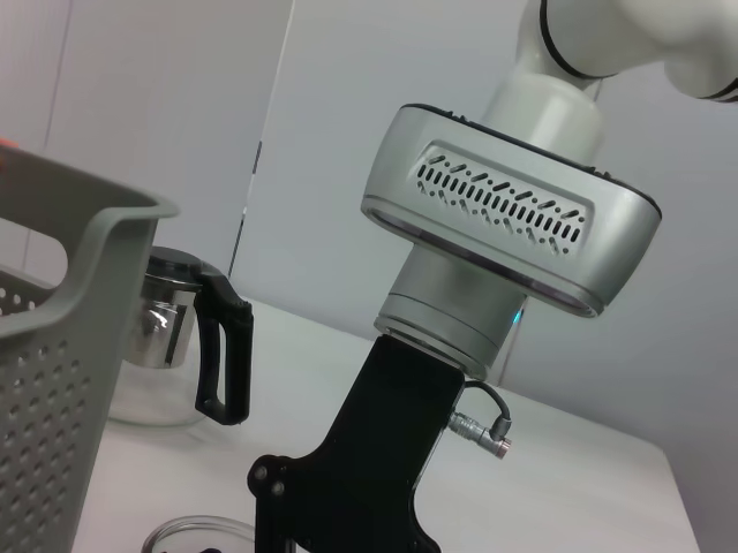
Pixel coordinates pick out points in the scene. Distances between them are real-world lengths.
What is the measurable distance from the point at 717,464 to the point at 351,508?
71.0cm

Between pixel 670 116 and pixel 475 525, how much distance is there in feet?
1.792

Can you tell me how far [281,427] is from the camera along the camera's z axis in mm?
577

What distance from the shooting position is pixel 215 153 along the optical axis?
832 millimetres

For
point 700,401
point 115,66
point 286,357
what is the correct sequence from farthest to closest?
point 700,401 > point 286,357 > point 115,66

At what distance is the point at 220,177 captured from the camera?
0.862 metres

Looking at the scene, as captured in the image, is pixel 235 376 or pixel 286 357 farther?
pixel 286 357

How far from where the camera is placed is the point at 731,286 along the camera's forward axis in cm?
82.8

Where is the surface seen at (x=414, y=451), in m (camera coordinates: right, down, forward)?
(0.024, 0.075, 0.313)

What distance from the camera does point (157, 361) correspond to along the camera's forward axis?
1.733ft

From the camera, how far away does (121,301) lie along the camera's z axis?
0.291 meters

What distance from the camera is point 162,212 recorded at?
28.6 centimetres

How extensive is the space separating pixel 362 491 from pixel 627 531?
0.360 metres

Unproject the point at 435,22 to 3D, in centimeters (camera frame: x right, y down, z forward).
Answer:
(8.8, -31.0, 84.4)

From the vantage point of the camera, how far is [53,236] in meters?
0.345

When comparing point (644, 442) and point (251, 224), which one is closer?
point (644, 442)

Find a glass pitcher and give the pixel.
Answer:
(173, 347)

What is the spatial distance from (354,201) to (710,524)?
59.7cm
